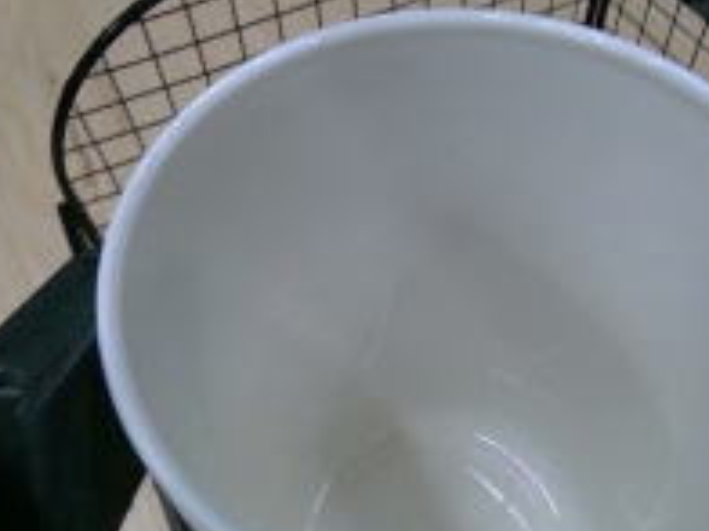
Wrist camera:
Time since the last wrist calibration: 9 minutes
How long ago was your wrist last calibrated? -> 9 minutes ago.
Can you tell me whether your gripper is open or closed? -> I can't tell from this view.
I'm trying to figure out how much farther back pixel (526, 9) is than pixel (482, 482). Any idea? Tell me briefly. -> 29.8 cm.
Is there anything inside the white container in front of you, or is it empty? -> It looks empty.
Can you tell how far pixel (95, 128) is from the camera? Tell me briefly. -> Roughly 40.1 cm from the viewpoint.
i need the depth for the empty cup @ (475, 334)
Answer in a sentence. -> I'd say 12.0 cm.
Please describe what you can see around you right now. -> I'm looking down into a white, round container with a smooth, shiny interior. Behind it is a black wire mesh with a curved rim, and a dark object sits at the left edge. A pale, wood-like surface is visible underneath.
